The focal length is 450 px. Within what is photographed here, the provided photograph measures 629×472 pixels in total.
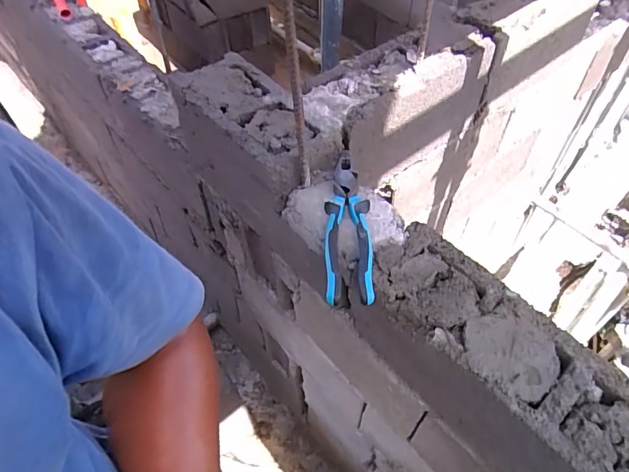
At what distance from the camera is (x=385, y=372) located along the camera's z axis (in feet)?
2.12

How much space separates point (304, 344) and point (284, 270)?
0.22m

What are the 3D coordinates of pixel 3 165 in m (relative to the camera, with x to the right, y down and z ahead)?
(-0.131, -0.030, 0.201)

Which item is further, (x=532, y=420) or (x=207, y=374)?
(x=532, y=420)

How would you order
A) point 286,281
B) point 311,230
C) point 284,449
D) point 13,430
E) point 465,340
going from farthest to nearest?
1. point 284,449
2. point 286,281
3. point 311,230
4. point 465,340
5. point 13,430

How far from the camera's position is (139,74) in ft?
3.51

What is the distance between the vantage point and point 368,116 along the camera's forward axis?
0.66m

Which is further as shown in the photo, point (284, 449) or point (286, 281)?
point (284, 449)

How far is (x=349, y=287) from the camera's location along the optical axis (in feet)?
1.88

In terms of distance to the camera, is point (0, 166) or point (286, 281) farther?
point (286, 281)

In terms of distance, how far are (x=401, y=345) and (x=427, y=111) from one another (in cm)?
42.6

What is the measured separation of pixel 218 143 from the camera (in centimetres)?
66.8

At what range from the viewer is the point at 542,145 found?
1.44 metres

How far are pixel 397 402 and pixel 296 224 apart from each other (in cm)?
31.3

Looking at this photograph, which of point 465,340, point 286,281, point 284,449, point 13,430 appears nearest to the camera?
point 13,430

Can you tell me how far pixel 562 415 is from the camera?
43.0cm

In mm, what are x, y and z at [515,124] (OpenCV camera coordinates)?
(525, -292, 1132)

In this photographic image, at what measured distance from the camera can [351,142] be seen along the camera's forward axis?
26.76 inches

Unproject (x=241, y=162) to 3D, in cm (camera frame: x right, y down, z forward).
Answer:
(-10.1, -10.2, 63.4)

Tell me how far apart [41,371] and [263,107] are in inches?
20.14

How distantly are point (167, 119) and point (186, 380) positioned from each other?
29.00 inches

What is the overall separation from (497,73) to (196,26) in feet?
6.21

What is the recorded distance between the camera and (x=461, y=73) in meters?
0.76
